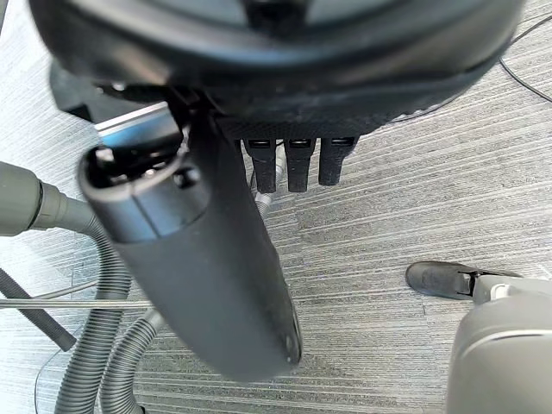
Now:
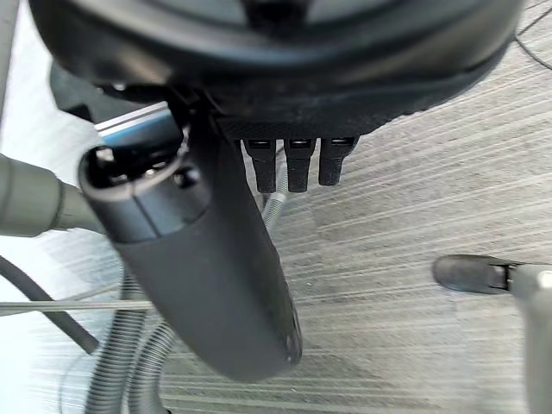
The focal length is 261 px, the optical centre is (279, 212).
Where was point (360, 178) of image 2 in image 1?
[343, 183]
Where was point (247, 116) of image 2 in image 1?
on the gripper
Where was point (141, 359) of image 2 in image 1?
[116, 357]
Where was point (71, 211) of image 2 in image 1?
[49, 211]
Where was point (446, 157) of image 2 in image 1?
[424, 167]
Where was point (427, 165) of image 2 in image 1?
[406, 174]
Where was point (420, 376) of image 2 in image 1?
[390, 376]
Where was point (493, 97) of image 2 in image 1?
[471, 111]
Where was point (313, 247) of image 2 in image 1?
[295, 249]
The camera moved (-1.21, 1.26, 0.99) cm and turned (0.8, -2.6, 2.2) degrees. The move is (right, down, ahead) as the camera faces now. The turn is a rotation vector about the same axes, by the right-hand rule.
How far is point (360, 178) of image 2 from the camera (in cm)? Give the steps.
Same point in image 1: (343, 183)
Lens distortion: small
With the camera's turn undone = (343, 183) rotated by (-0.8, 2.6, -2.2) degrees = (354, 184)
Disparity in x = 354 - 360 = -6 px, too small to triangulate
Depth by eye: about 62.2 cm
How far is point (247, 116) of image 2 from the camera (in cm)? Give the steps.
Same point in image 1: it moves with the camera, so can't triangulate
Depth by eye: about 6.3 cm
